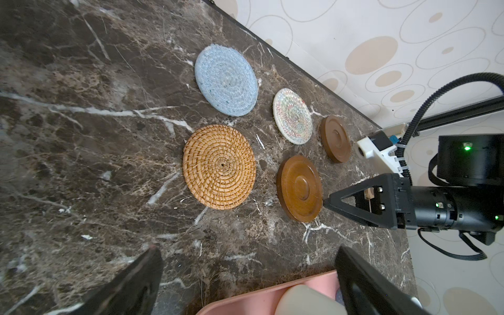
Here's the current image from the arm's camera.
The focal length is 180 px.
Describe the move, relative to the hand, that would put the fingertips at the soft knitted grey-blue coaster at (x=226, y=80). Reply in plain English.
3.1 cm left, 6.5 cm up and 22.3 cm forward in the gripper frame.
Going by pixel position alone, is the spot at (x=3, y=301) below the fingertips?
Yes.
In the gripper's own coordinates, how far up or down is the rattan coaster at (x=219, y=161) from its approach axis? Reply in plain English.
In the gripper's own frame, the vertical correction needed to align with the rattan coaster at (x=219, y=161) is 2.1 cm down.
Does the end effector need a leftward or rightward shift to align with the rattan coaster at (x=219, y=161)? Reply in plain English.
Left, I think.
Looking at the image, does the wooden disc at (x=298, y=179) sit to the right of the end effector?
yes
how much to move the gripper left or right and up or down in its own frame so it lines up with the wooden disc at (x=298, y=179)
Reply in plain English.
To center the wooden disc at (x=298, y=179) on the tool axis, the gripper moves 8.9 cm right and 8.6 cm down.
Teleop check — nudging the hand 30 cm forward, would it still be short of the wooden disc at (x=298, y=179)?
no
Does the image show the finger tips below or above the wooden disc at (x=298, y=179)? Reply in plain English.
The finger tips appear below the wooden disc at (x=298, y=179) in the image.
